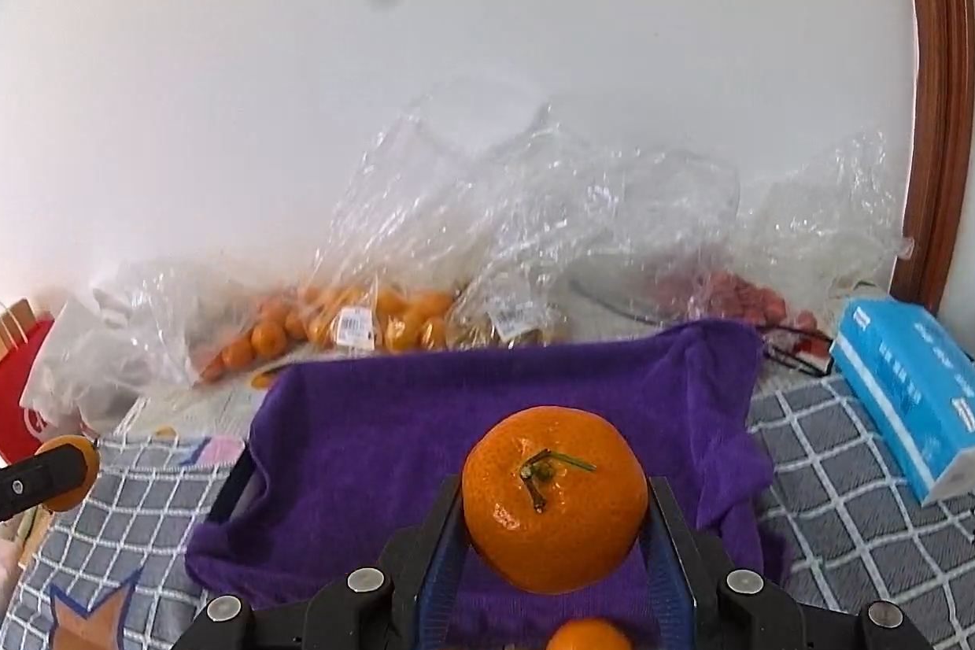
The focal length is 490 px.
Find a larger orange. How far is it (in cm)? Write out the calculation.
Position in the image: (552, 481)
Edges: (497, 424), (609, 573)
Span in pixels = sqrt((609 - 497)^2 + (573 - 424)^2) = 186 px
True span: about 4.0 cm
Distance = focal length * true span / span in pixels = 490 * 4.0 / 186 = 10.5 cm
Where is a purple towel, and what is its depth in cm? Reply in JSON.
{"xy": [356, 442], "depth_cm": 33.9}
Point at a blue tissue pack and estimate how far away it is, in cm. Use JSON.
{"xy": [946, 425], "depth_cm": 21.6}
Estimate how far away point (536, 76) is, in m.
0.401
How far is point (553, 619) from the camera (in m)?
0.201
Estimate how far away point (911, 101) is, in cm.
38.2
